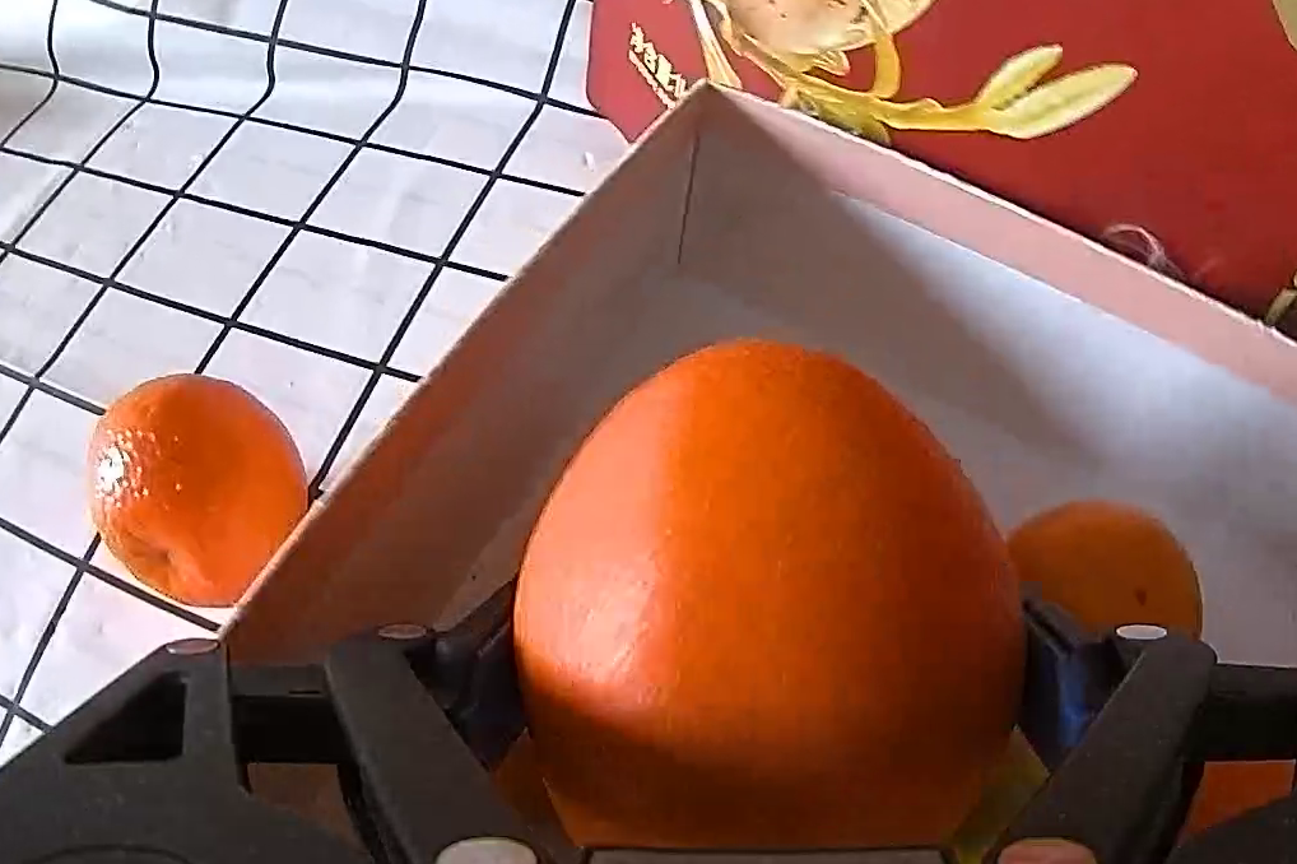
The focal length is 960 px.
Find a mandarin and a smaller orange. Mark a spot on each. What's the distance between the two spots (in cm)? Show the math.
Mandarin: pixel (773, 636), depth ≈ 9.2 cm
Smaller orange: pixel (194, 475), depth ≈ 15.5 cm
Gap in the image plane ≈ 10.8 cm
Depth gap = 15.5 − 9.2 = 6.3 cm
Straight-line distance = √(gap in the image plane² + depth gap²) = √(10.8² + 6.3²) = 12.5 cm
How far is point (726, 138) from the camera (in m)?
0.209
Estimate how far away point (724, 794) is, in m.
0.091
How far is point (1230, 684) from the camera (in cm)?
8.3
